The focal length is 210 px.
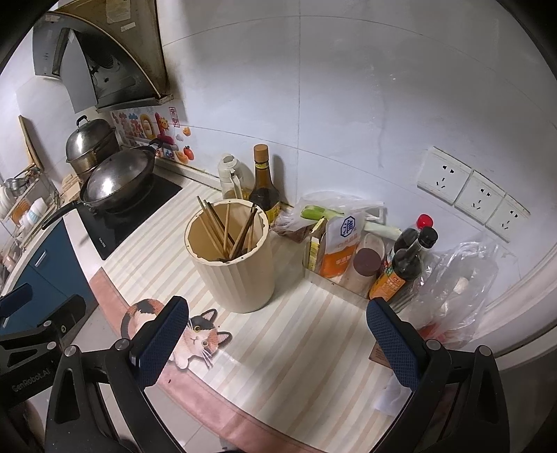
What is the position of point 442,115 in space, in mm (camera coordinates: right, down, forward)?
(264, -194, 229)

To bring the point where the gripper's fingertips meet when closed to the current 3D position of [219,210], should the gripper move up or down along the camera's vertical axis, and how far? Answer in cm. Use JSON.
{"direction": "up", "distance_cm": 8.7}

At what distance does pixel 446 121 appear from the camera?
232 millimetres

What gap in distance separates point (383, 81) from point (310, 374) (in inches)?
21.74

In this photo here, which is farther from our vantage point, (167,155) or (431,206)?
(167,155)

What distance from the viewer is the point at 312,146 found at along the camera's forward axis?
0.428 meters

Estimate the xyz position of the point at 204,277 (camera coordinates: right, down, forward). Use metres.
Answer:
(-0.128, 0.070, 0.358)

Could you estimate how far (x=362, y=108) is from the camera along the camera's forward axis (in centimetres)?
31.1

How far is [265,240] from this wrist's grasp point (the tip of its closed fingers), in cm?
21.8

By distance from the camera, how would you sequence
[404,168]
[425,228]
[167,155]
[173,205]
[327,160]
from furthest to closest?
[167,155]
[173,205]
[327,160]
[404,168]
[425,228]

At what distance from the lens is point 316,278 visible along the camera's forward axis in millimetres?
470

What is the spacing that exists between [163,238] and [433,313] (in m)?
0.728

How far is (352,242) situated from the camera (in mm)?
437

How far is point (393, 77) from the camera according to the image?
0.237m

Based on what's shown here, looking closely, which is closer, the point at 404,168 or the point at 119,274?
the point at 404,168

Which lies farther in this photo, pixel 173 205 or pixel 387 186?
pixel 173 205

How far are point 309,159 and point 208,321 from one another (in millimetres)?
426

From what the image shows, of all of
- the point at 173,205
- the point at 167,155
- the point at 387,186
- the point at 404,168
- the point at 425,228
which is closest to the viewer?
the point at 425,228

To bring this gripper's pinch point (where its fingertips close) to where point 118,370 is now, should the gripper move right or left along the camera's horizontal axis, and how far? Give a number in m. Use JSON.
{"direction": "left", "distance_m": 0.057}

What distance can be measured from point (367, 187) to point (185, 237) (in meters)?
0.367

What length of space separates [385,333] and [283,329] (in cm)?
38.4

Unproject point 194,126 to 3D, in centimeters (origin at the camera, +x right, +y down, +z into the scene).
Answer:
(-26.0, -34.4, 57.8)

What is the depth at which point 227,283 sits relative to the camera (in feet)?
1.143

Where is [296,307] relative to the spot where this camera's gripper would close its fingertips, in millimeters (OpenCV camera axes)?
(41, 121, 339)

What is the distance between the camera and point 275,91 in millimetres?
374

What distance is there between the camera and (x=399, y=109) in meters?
0.272

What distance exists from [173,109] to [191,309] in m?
0.620
